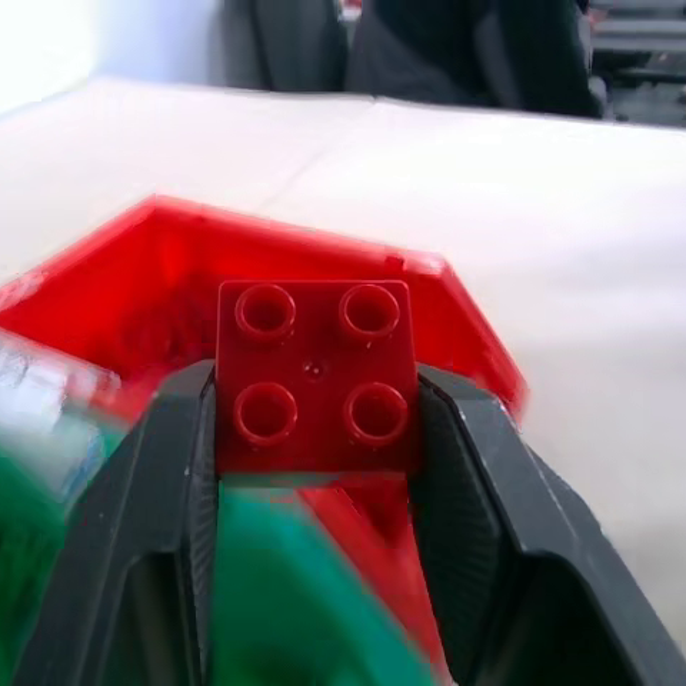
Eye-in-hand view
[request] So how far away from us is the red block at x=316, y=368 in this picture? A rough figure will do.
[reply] It's roughly 9 centimeters from the lens.
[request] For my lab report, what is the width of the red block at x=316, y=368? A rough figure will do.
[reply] Around 3 centimeters, I'd say.
